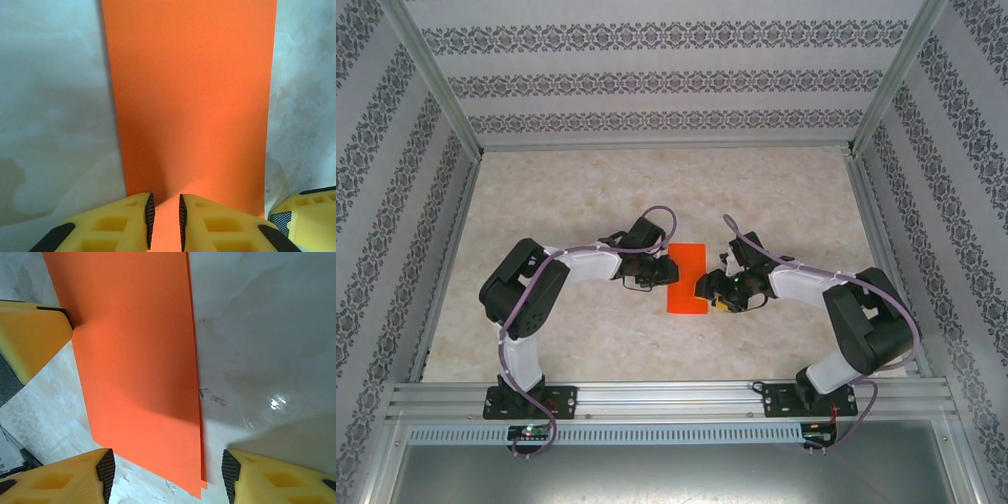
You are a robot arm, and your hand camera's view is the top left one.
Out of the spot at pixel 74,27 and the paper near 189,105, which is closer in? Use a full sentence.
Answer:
Of the spot at pixel 74,27 and the paper near 189,105, the camera is closer to the spot at pixel 74,27.
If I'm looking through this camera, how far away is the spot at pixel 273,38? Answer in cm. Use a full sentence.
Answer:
Along the camera's viewing axis, the spot at pixel 273,38 is 11.8 centimetres out.
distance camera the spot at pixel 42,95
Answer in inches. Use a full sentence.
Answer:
The z-distance from the camera to the spot at pixel 42,95 is 2.5 inches.
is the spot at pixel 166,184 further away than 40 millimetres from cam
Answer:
yes
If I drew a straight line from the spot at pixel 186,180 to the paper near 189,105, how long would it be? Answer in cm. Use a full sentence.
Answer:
The actual distance between the spot at pixel 186,180 and the paper near 189,105 is close to 3.8 centimetres.
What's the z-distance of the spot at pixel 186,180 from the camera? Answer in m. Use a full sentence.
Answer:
The distance from the camera to the spot at pixel 186,180 is 0.104 metres.
